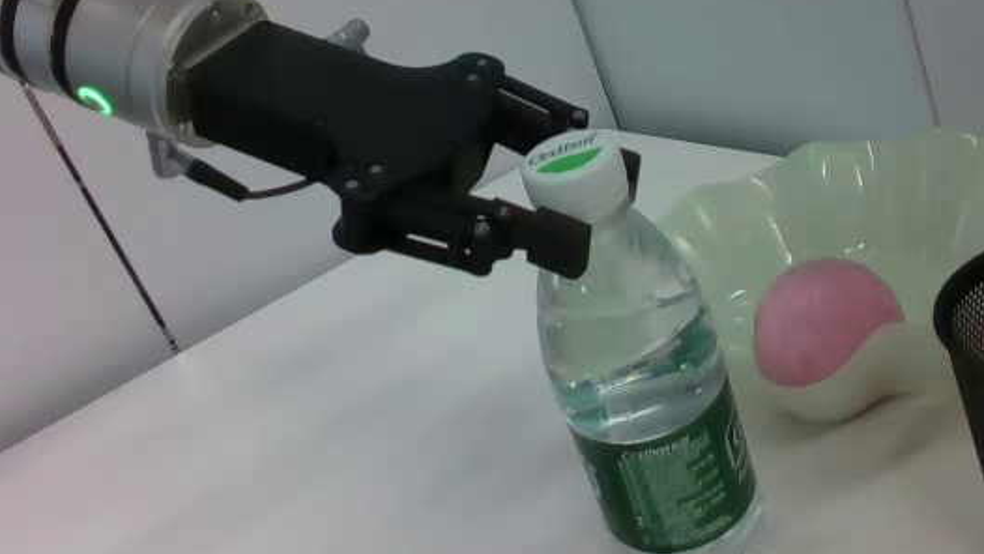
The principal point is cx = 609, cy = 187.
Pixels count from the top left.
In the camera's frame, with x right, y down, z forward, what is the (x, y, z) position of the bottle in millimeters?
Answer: [6, 50, 372]
